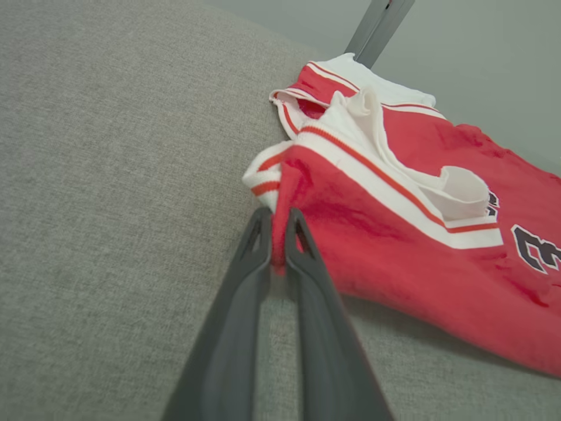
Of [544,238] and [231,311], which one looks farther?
[544,238]

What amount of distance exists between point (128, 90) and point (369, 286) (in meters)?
0.19

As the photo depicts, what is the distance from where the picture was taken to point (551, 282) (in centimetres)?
21.1

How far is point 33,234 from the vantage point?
0.382 ft

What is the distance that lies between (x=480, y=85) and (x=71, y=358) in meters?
0.83

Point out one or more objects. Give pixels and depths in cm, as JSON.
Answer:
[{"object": "white striped sleeve", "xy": [392, 175], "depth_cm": 13.8}, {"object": "red cloth", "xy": [421, 257], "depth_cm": 14.6}]

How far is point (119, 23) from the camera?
0.726 feet

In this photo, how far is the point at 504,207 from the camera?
257mm

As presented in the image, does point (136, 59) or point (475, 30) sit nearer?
point (136, 59)

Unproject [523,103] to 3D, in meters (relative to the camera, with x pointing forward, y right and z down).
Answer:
(0.656, 0.566, -0.249)

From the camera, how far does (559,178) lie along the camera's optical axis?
1.122 ft

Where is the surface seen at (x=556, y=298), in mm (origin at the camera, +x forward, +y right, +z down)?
(198, 192, 61)

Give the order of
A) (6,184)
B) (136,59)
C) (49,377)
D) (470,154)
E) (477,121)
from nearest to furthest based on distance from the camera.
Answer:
(49,377), (6,184), (136,59), (470,154), (477,121)

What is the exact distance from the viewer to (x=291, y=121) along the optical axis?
20.8cm

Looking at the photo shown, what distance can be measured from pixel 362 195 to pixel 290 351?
0.07 m

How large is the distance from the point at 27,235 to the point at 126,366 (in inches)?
2.80

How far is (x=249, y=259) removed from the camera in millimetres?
78

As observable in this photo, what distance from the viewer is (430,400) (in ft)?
0.47
